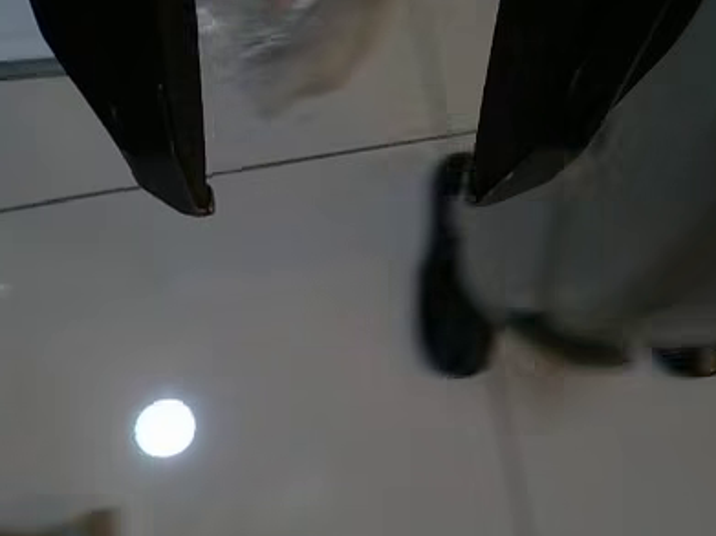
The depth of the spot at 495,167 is 4.2 inches.
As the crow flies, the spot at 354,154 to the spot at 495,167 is 20.7 inches.
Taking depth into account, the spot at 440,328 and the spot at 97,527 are 12.8 inches apart.
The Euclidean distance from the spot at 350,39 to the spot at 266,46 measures 2.9 inches.
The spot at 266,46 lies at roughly 24.2 inches from the camera.
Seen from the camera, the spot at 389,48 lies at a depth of 25.1 inches.
